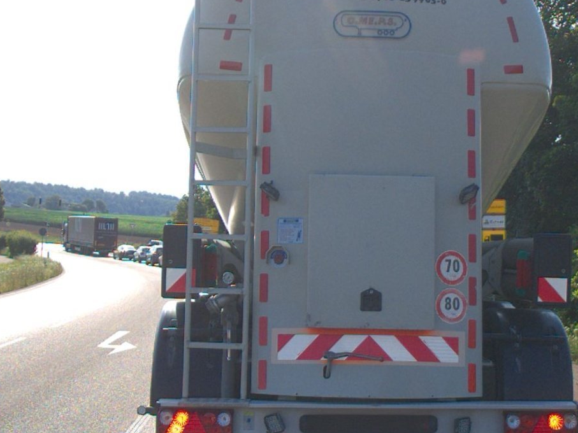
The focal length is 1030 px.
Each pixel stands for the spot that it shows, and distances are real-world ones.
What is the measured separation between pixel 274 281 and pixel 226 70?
4.13 ft

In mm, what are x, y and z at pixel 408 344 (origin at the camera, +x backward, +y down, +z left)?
(-5809, 697, -678)

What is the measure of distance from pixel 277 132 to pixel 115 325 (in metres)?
17.3

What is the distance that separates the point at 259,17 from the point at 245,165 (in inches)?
88.5

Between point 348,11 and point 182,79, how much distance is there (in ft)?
3.73

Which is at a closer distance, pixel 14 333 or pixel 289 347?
pixel 289 347

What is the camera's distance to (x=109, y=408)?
34.3 ft

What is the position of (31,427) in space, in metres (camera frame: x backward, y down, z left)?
(-9.20, 1.79, 2.29)

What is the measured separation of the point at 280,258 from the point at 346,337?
1.94ft

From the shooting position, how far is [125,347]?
681 inches

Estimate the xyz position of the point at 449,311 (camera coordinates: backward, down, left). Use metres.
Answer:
(-5.85, 0.51, -0.92)

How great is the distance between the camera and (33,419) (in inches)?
382

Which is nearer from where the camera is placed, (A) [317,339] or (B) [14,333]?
(A) [317,339]

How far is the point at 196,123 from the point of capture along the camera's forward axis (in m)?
6.65

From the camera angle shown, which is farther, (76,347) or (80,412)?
(76,347)

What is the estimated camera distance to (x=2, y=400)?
10988mm

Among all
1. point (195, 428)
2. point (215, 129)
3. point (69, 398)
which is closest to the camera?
point (195, 428)

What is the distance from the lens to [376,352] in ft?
19.1

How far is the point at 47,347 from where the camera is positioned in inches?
667

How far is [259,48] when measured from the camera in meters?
6.17

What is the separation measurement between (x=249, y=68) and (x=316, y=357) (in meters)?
1.74

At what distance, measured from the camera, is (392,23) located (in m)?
6.15

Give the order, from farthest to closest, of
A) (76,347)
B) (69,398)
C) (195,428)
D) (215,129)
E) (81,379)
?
(76,347)
(81,379)
(69,398)
(215,129)
(195,428)
